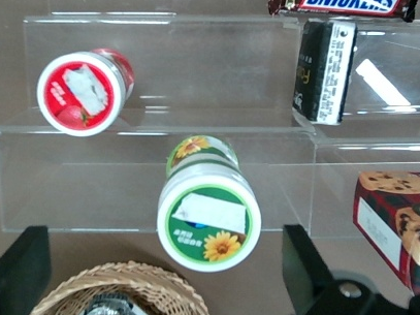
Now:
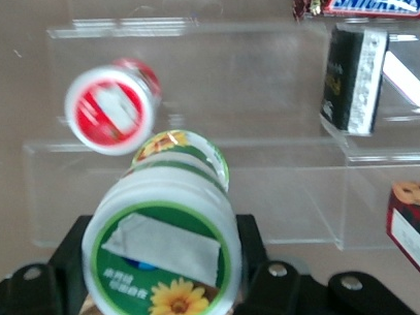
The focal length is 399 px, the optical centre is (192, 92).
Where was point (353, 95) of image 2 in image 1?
[322, 86]
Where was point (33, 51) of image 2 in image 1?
[10, 41]
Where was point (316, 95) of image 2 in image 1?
[289, 89]
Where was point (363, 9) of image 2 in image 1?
[336, 6]
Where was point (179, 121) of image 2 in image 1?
[154, 111]
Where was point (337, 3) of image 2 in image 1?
[311, 0]
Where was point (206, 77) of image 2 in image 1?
[183, 71]
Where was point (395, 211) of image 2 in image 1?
[361, 199]
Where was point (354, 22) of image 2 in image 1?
[325, 16]
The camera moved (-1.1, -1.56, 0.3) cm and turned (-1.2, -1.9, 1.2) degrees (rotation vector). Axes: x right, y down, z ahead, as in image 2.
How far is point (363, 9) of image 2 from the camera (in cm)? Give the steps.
In image 1: (336, 6)
Lens distortion: small
Corrected for the turn = (336, 6) rotated by (1.2, 1.9, -1.2) degrees = (350, -7)
Shift in y = -7 - 9 = -16 px
Pixels from centre = -7 - 92 = -99 px
Depth = (focal length * move down - pixels from centre * move ahead) / shift = (399 * (-1.56) - (-99) * 0.3) / (-16) = (-622.44 - (-29.7)) / (-16) = -592.74 / (-16) = 37.0 cm
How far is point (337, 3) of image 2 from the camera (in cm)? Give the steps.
In image 1: (311, 0)
Lens distortion: small
Corrected for the turn = (311, 0) rotated by (1.2, 1.9, -1.2) degrees = (324, -13)
Shift in y = -13 - 3 = -16 px
Pixels from centre = -13 - 92 = -105 px
Depth = (focal length * move down - pixels from centre * move ahead) / shift = (399 * (-1.56) - (-105) * 0.3) / (-16) = (-622.44 - (-31.5)) / (-16) = -590.94 / (-16) = 36.9 cm
